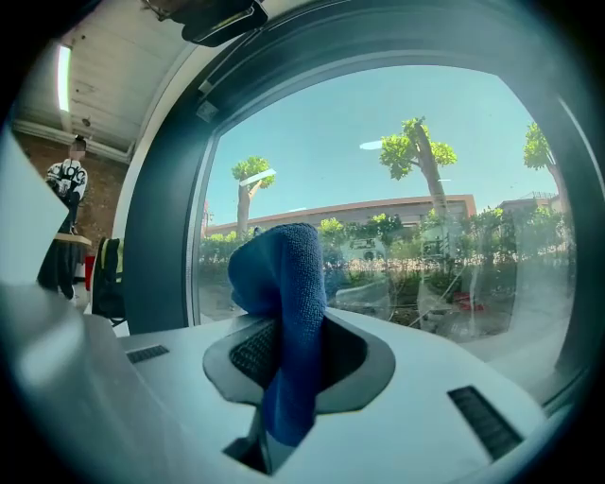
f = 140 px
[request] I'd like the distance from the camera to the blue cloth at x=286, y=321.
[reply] about 8.2 cm
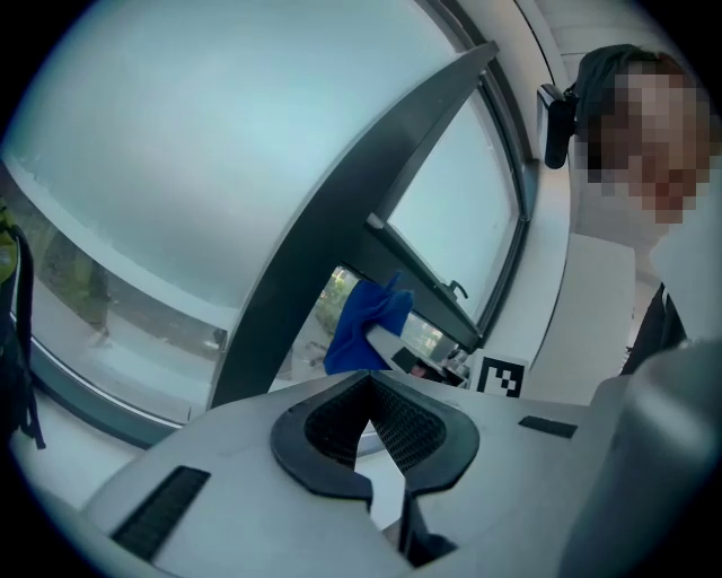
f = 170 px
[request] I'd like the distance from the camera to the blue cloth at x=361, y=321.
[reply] about 21.3 cm
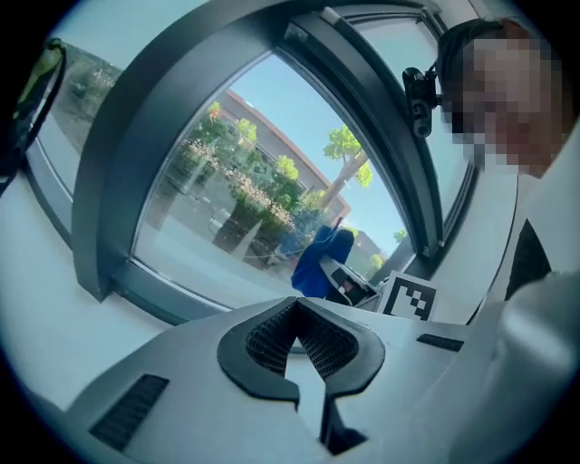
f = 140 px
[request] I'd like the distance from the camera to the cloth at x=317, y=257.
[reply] about 23.5 cm
